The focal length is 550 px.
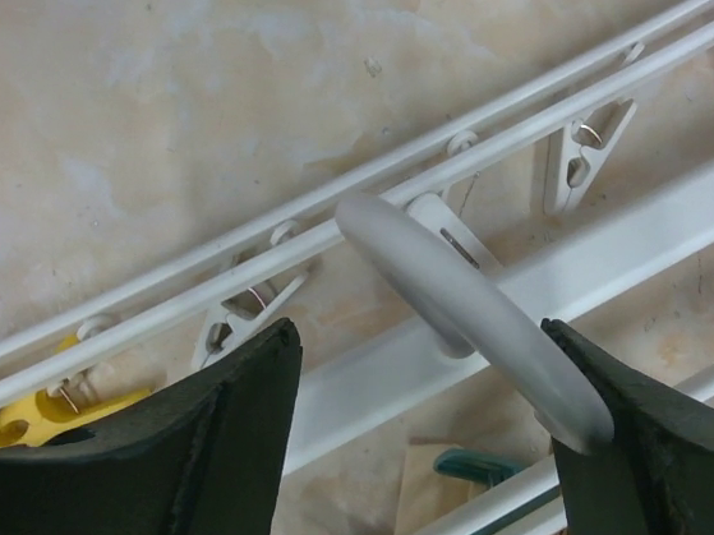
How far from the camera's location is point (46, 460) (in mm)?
56

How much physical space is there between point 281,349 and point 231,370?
25mm

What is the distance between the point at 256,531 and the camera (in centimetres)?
11.5

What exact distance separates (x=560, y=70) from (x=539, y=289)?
8.8 centimetres

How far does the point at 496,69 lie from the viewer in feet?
0.693

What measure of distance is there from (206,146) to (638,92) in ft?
0.564

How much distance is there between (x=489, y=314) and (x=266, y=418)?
0.202 ft

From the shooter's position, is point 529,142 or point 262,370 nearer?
point 262,370

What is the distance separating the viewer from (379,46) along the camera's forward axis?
21.0 cm

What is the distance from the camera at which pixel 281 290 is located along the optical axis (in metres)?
0.215

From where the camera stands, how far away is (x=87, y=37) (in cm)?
20.8

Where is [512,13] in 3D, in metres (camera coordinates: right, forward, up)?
(0.061, 0.210, 0.100)

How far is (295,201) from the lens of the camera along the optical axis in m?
0.211

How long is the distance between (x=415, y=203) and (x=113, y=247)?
0.369 feet

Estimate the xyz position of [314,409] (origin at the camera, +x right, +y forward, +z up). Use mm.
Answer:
(-13, 176, -44)

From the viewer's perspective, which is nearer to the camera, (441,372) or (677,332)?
(441,372)

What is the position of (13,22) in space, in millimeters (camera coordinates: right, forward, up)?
(-120, 207, 87)

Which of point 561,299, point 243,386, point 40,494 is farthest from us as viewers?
point 561,299

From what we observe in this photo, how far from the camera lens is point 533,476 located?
0.168 m

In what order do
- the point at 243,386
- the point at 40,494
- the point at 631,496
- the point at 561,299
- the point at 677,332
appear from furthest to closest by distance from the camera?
the point at 677,332 → the point at 561,299 → the point at 243,386 → the point at 631,496 → the point at 40,494

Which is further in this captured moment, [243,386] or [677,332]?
[677,332]

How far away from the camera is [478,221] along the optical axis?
21.5 centimetres

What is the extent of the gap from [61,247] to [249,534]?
146 mm
